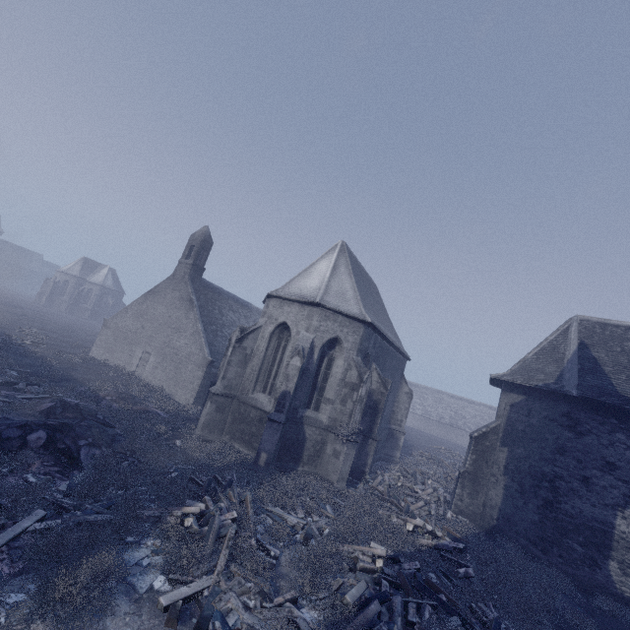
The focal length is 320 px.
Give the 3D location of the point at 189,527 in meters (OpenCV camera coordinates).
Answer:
(-2.89, 4.88, 7.24)

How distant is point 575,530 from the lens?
12258 millimetres

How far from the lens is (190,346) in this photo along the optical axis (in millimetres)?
21859

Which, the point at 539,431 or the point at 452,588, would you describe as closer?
the point at 452,588

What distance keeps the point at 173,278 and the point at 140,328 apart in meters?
4.83

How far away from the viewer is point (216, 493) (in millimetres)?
9141

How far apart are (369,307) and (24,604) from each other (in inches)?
619

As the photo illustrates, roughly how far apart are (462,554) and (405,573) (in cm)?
366

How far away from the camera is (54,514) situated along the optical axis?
685 cm

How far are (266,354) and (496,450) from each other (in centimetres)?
1236

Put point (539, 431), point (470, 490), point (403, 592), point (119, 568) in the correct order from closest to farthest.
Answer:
point (119, 568) < point (403, 592) < point (539, 431) < point (470, 490)

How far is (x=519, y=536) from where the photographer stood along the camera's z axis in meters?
13.4

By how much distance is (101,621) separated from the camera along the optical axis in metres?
4.81

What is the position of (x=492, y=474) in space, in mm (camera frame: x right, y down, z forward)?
(8690, 7823, 15406)

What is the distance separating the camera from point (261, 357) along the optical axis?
1516cm

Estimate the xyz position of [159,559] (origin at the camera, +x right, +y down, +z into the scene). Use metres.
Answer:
(-3.16, 4.98, 6.41)

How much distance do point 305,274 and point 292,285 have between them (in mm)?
1097

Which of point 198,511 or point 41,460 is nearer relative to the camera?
point 198,511

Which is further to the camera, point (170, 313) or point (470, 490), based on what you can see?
point (170, 313)

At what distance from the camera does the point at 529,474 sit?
1394cm

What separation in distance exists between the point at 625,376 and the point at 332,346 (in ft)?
41.4

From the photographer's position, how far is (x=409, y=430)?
179 feet

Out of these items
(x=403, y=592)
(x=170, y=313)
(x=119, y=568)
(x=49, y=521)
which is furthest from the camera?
(x=170, y=313)
